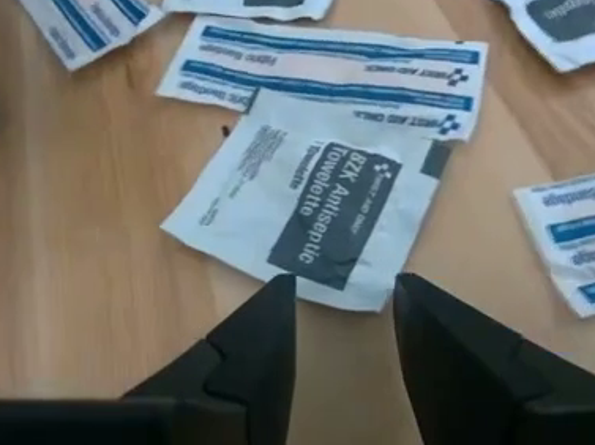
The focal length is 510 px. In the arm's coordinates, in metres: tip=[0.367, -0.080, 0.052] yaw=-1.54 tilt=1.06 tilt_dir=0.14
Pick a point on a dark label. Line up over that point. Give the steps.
Dark label: pixel (318, 248)
Where the gripper would land: (353, 319)
Gap right in the picture ≈ -0.006 m
Gap up in the picture ≈ 0.017 m
Picture right, in the arm's axes = (cos(yaw), sin(yaw)) = (cos(-1.54), sin(-1.54)) = (0.031, -1.000)
Picture up, in the arm's axes = (-sin(yaw), cos(yaw)) = (1.000, 0.031)
Move = gap right · picture right + gap up · picture up = -0.006 · (0.031, -1.000) + 0.017 · (1.000, 0.031) = (0.017, 0.007) m
Target = tip + move = (0.367, -0.080) + (0.017, 0.007) = (0.384, -0.073) m
Length of the move = √(0.017² + 0.007²) = 0.018 m
Lined up to begin with (within 0.02 m)? 0.018 < 0.02, so yes
